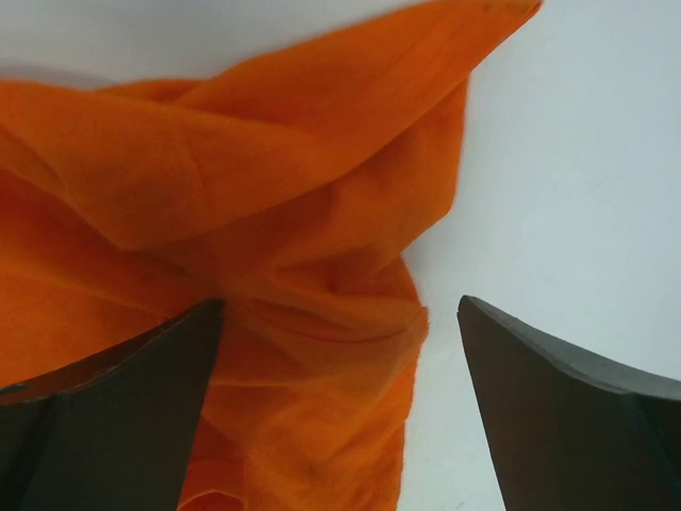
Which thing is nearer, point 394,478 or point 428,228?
point 428,228

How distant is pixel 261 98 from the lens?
0.410ft

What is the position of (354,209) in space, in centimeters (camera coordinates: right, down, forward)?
(0.4, -1.7, 13.9)

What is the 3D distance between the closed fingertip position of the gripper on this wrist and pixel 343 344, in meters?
0.016

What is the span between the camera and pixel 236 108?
0.124 metres

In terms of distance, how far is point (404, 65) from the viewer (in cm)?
13.3

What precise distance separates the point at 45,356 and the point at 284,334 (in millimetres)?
76

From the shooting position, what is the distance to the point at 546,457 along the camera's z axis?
89 millimetres

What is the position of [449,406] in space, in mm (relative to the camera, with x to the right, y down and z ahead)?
(54, 72, 206)

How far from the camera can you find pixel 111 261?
130 mm

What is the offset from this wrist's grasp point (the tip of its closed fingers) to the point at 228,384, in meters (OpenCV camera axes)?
(-0.040, 0.027, 0.001)

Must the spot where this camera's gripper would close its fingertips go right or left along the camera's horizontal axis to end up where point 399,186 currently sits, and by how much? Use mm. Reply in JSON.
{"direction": "right", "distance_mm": 21}

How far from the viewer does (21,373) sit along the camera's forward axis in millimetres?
129

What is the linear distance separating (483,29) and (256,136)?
0.084 metres

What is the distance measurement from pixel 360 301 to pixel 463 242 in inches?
2.21

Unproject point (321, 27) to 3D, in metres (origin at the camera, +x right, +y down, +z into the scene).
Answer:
(-0.006, -0.076, 0.135)

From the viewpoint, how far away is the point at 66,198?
0.390ft

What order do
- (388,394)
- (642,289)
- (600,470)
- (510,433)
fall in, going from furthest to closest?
(642,289)
(388,394)
(510,433)
(600,470)

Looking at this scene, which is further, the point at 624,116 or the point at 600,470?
the point at 624,116

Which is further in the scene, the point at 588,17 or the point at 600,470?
the point at 588,17

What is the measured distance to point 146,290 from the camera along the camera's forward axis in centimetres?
13.6

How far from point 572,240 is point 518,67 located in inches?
3.40

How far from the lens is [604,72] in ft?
0.577

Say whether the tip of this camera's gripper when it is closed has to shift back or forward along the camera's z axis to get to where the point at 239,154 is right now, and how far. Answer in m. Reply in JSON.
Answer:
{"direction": "back", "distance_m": 0.025}

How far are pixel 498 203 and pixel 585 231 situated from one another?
0.056m

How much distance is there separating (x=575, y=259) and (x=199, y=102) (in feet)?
0.599

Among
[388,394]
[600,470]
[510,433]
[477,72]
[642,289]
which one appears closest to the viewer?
[600,470]
